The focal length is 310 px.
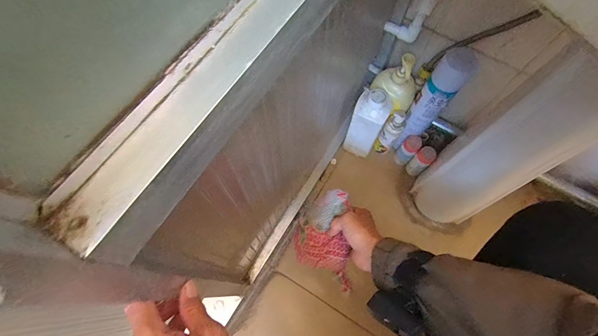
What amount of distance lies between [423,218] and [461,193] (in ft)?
0.472

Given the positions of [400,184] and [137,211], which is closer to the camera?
[137,211]

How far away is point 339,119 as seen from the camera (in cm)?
78.5

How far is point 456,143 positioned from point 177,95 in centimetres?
85.0

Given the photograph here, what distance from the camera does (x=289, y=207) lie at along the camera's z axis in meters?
0.780

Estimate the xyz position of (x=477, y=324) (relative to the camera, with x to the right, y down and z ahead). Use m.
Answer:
(0.175, 0.154, 0.306)

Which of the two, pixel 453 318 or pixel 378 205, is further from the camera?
pixel 378 205

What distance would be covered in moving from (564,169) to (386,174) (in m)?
0.458

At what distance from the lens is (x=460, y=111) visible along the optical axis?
0.809 meters

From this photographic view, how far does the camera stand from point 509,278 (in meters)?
0.329

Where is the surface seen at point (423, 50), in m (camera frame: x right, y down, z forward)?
(0.291, -0.276, 0.730)

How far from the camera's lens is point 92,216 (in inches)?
6.34

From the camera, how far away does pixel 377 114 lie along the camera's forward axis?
69.4 cm

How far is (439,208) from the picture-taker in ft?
2.512

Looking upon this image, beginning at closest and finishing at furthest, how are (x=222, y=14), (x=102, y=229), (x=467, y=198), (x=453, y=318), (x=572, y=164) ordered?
(x=102, y=229)
(x=222, y=14)
(x=453, y=318)
(x=467, y=198)
(x=572, y=164)

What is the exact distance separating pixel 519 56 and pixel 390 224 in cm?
46.4

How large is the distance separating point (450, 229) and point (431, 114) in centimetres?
31.1

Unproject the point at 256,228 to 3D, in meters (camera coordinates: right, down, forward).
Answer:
(-0.087, 0.125, 0.642)

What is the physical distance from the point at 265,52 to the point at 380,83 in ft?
1.917

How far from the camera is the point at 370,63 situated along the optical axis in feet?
2.583

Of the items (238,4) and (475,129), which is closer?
(238,4)

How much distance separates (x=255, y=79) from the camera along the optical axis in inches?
8.44

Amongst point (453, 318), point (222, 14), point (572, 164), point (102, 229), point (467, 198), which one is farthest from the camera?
point (572, 164)
